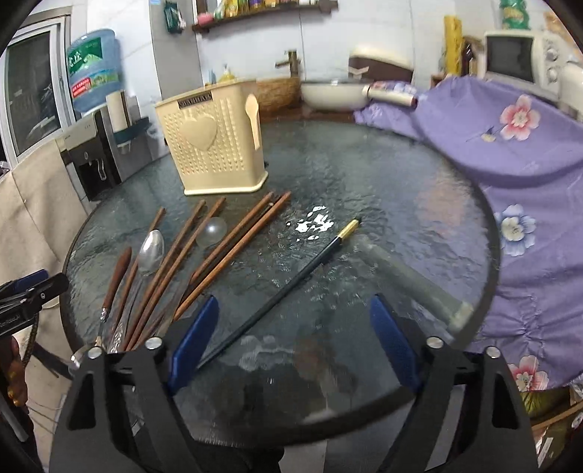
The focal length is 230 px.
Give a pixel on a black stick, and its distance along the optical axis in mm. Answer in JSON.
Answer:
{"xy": [289, 288], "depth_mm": 183}

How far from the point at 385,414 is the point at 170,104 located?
385 millimetres

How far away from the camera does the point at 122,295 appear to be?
0.596ft

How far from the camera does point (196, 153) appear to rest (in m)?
0.289

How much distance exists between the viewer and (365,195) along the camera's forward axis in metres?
0.282

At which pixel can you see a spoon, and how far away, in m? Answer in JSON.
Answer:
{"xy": [150, 251], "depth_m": 0.212}

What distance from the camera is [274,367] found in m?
0.135

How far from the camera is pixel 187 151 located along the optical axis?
0.289 m

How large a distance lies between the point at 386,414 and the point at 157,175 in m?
0.566

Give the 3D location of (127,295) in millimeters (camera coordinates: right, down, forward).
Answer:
(-167, 61, 184)

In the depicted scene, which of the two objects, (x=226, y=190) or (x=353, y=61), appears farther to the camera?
(x=353, y=61)

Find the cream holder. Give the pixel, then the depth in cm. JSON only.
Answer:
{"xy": [211, 143], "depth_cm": 27.3}

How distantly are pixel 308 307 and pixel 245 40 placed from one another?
1.323m

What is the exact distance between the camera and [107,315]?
0.164m

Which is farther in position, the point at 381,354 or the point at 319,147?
the point at 319,147

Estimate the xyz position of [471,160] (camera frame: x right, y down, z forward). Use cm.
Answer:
(47.6, -19.9, 44.3)

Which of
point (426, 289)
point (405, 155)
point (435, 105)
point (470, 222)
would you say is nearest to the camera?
point (426, 289)

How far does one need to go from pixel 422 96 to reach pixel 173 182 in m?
0.795

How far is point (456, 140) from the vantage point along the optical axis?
0.494 metres

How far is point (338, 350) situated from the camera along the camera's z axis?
139 mm
